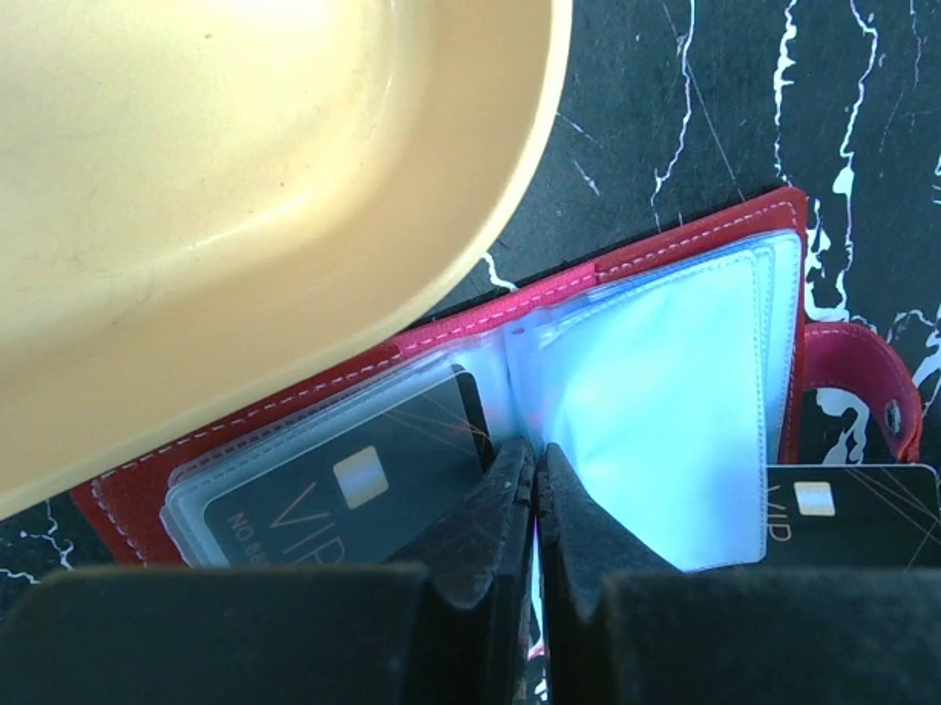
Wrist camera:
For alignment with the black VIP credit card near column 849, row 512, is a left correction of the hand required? No.
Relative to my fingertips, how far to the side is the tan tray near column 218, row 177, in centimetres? 4.5 to the left
